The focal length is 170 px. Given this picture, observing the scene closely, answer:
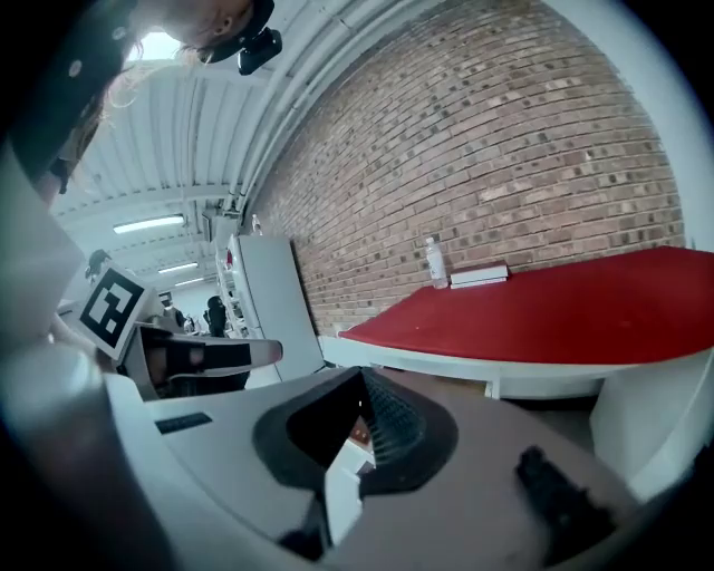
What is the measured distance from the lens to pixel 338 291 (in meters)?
1.365

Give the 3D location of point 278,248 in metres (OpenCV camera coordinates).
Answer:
(-0.832, -0.364, 1.529)

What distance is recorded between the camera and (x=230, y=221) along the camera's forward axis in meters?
2.621

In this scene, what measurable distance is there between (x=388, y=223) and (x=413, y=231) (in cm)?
16.0

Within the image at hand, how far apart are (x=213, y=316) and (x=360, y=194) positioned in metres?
2.484

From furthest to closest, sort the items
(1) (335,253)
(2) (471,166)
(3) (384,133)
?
(1) (335,253)
(3) (384,133)
(2) (471,166)

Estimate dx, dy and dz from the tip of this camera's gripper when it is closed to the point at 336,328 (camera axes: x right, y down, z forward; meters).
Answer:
(-0.240, 0.347, 1.409)

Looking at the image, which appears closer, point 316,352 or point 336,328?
point 336,328

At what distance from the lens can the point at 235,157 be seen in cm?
163.5

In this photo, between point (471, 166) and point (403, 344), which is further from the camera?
point (471, 166)

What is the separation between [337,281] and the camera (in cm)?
134.6

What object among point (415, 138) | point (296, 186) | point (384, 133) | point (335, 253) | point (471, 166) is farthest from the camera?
point (296, 186)

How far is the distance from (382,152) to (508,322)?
1.035 metres

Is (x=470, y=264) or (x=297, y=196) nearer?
(x=470, y=264)

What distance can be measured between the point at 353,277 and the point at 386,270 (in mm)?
299

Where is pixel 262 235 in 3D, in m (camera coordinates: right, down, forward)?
(-0.947, -0.466, 1.416)

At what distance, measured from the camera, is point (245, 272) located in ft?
4.175

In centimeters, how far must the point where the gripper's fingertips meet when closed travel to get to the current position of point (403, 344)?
21.5

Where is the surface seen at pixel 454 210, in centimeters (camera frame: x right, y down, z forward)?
(42.1, -34.6, 68.2)

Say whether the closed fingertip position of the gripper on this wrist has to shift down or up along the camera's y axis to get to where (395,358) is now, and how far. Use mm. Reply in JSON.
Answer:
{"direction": "down", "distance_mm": 119}

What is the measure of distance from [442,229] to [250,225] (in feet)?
10.286

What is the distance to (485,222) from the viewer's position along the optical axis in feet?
1.999

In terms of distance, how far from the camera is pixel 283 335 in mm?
1443

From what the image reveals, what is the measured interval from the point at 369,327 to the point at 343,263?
874 mm

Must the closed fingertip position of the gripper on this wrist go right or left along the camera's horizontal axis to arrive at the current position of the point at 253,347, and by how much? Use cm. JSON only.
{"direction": "left", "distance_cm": 9.2}

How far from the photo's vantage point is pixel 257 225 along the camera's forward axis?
1418 millimetres

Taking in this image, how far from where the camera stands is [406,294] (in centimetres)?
95.8
